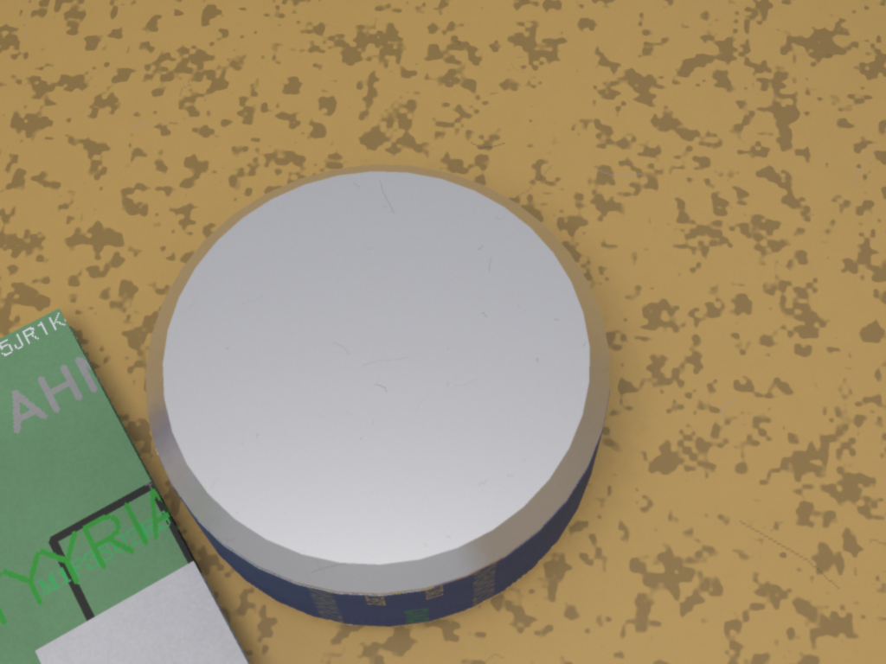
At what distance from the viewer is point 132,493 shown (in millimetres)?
258

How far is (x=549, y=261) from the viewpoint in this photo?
0.249m

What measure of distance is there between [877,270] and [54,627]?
0.182 m

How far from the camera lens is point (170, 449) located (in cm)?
23.7

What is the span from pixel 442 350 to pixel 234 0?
123 mm

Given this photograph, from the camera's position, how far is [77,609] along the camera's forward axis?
0.249 m

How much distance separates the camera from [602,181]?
29.6 centimetres

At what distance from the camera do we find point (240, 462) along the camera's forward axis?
0.767ft

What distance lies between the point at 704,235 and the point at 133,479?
130mm

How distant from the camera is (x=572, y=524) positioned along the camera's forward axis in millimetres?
264

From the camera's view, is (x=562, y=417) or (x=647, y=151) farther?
(x=647, y=151)

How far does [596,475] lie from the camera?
268mm

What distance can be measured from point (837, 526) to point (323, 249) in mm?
114

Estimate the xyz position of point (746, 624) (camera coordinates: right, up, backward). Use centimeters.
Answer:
(5.8, -5.6, -25.6)

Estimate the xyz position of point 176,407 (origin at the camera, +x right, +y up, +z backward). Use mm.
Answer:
(-47, -13, -238)

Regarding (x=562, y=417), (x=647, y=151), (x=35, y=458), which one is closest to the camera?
(x=562, y=417)

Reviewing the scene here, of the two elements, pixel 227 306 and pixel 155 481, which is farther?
pixel 155 481
